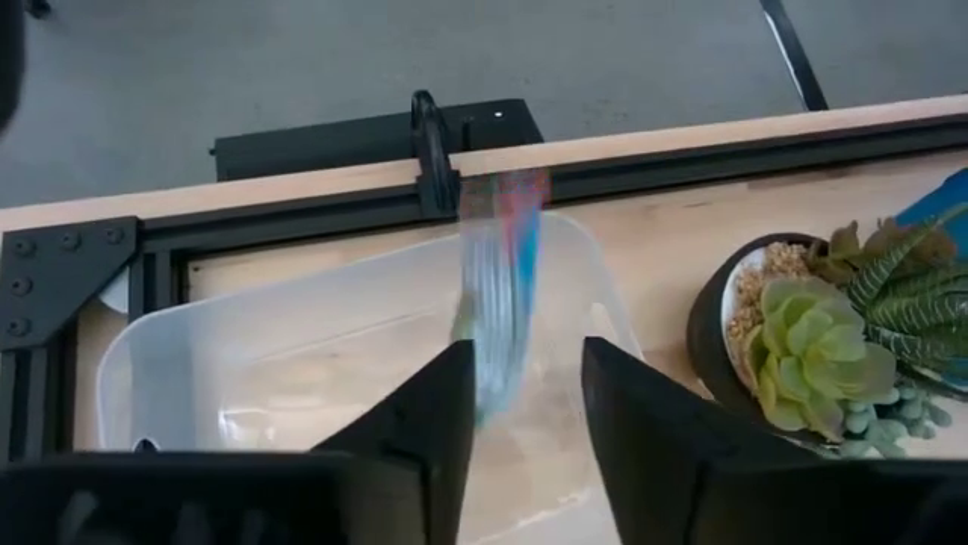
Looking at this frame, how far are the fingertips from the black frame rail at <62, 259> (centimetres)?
26.5 centimeters

